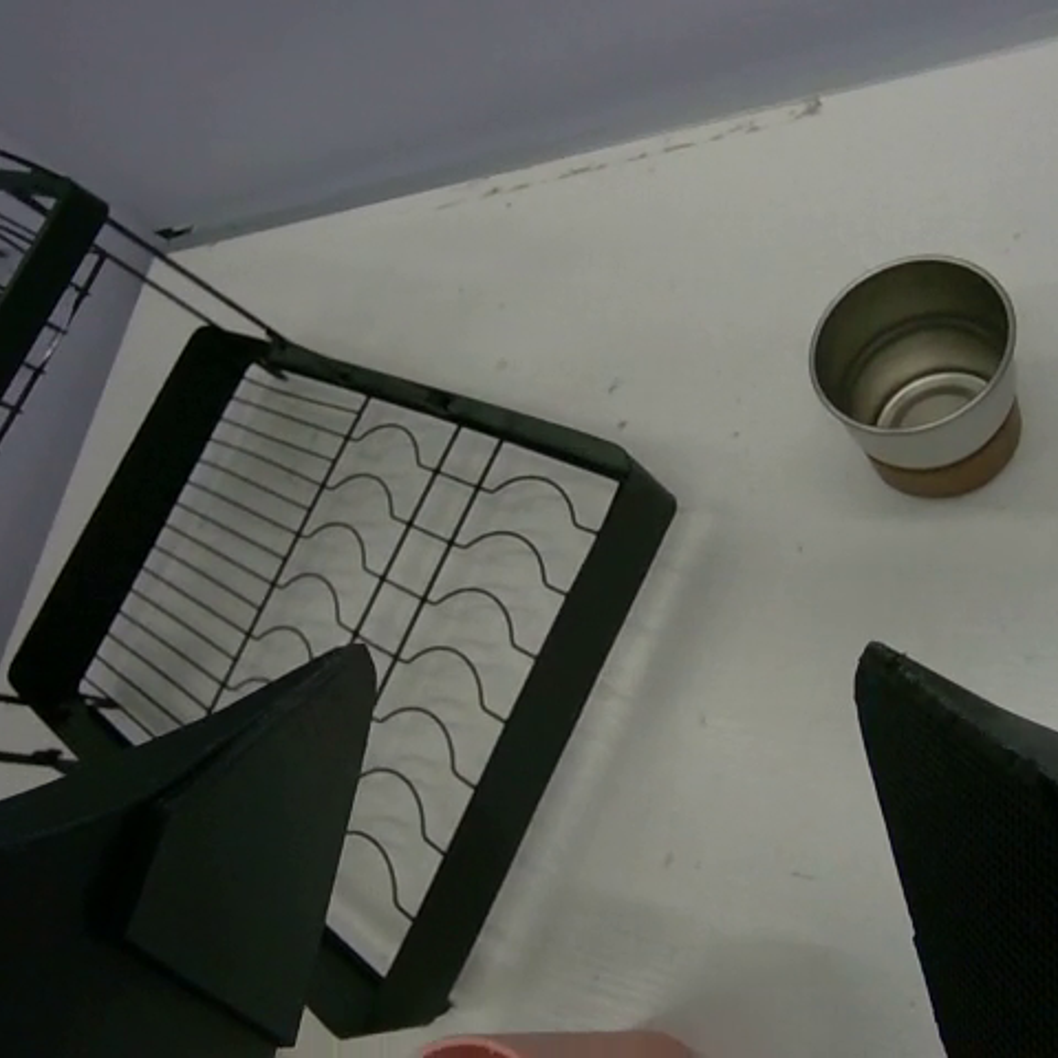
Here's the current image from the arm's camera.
(1) If the robot was trying to centre the cream-and-brown cup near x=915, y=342, did its aim overshoot to the left?
Solution: yes
(2) If an object at the centre and the cream-and-brown cup were listed from right to left, would the cream-and-brown cup be listed after or before the centre object?
Solution: before
